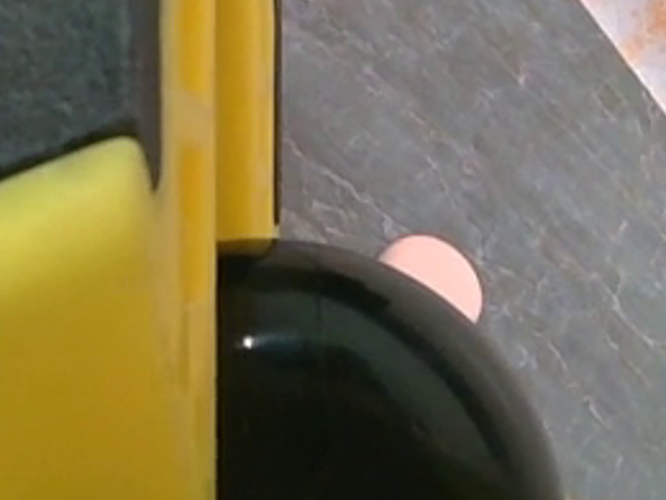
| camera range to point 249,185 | 0.108 m. |
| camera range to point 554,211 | 0.523 m. |
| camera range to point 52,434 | 0.062 m. |
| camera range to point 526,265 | 0.490 m. |
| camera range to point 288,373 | 0.072 m. |
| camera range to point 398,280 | 0.080 m. |
